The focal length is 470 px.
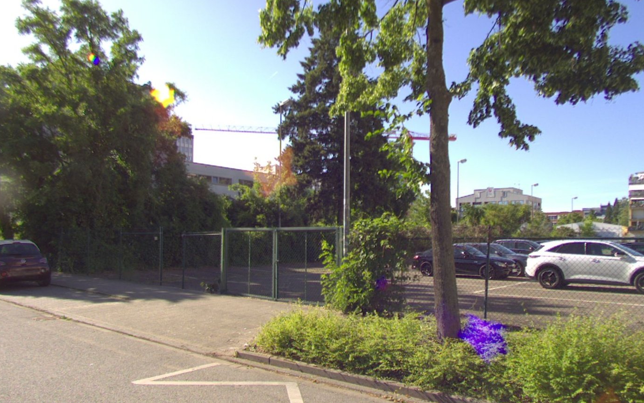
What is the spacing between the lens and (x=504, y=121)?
18.7 ft

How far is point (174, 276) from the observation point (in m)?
20.6

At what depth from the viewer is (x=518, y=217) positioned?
7249 cm

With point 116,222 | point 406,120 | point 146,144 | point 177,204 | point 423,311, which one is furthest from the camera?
point 177,204

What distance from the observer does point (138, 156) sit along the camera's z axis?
22.3 meters

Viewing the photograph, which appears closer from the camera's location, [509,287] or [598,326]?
[598,326]

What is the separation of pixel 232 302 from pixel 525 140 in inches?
309

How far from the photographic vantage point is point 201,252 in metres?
24.4

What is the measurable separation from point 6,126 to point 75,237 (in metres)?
6.18

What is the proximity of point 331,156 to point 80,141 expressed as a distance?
69.0 feet

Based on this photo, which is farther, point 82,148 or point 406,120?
point 82,148

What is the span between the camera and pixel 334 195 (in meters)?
36.5

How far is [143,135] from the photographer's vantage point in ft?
66.9

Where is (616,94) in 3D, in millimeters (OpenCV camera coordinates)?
(2617, -918, 4235)

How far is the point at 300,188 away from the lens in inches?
1434

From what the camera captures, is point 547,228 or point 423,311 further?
point 423,311

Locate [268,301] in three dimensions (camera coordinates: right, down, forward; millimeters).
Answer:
(-1324, 2396, 11325)

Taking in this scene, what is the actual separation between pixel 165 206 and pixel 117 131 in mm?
5301

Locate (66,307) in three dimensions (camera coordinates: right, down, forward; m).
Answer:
(-6.13, 2.46, 10.98)

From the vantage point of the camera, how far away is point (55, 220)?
20.4 metres

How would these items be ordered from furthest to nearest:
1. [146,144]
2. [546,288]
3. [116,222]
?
[116,222]
[146,144]
[546,288]

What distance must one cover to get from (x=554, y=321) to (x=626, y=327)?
117 cm

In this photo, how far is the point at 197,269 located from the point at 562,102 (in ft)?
72.1
